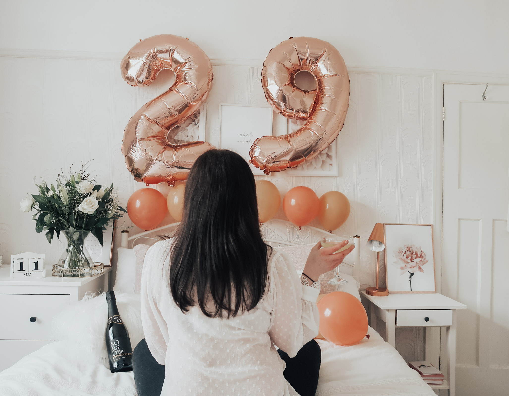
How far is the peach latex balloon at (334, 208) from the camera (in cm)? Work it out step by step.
Endpoints: (331, 191), (331, 231)
Actual span: about 23.5 cm
Apparent span = 231 - 191 = 40 px
Focal length: about 330 px
Depth = focal length * actual span / apparent span = 330 * 23.5 / 40 = 193.9 cm
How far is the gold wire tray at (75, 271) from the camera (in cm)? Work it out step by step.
Endpoints: (52, 270), (103, 268)
Actual span: about 27.3 cm
Apparent span = sqrt((103 - 52)^2 + (270 - 268)^2) = 51 px
Depth = focal length * actual span / apparent span = 330 * 27.3 / 51 = 176.6 cm
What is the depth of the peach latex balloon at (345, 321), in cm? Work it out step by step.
Endpoints: (342, 291), (342, 345)
Actual span: about 23.1 cm
Apparent span = 345 - 291 = 54 px
Depth = focal length * actual span / apparent span = 330 * 23.1 / 54 = 141.2 cm
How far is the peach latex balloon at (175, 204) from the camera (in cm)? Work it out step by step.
Endpoints: (181, 183), (178, 221)
Actual span: about 21.5 cm
Apparent span = sqrt((181 - 178)^2 + (221 - 183)^2) = 38 px
Depth = focal length * actual span / apparent span = 330 * 21.5 / 38 = 186.7 cm
